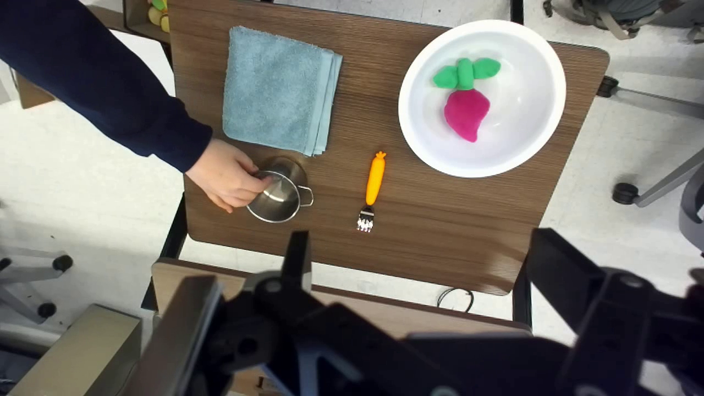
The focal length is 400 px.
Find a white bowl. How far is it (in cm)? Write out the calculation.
Pixel: (524, 91)
Opposite edges: (399, 99), (565, 99)
Apparent size = 565 - 399 = 166 px
True size ~ 20.9 cm
Distance = focal length * true size / apparent size = 400 * 20.9 / 166 = 50.4 cm
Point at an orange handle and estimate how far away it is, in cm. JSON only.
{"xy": [377, 163], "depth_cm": 64.4}
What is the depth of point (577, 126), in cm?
58.6
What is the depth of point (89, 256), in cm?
186.2
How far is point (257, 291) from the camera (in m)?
0.11
